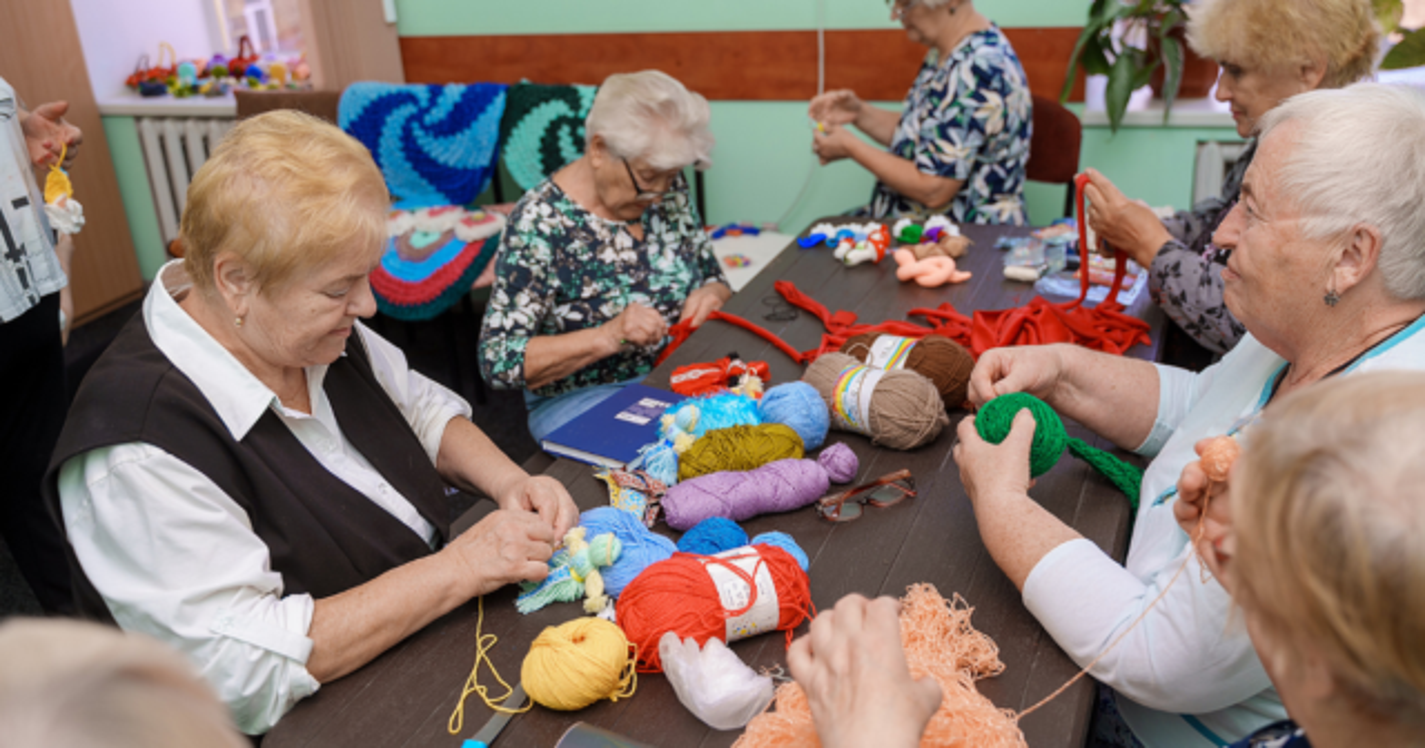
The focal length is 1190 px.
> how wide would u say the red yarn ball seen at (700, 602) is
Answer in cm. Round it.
8 cm
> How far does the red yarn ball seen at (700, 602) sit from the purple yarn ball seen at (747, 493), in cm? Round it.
20 cm
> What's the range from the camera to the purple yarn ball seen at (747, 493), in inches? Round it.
47 in
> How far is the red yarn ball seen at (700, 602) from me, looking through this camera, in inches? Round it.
40 in
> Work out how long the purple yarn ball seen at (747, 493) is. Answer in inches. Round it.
8 in
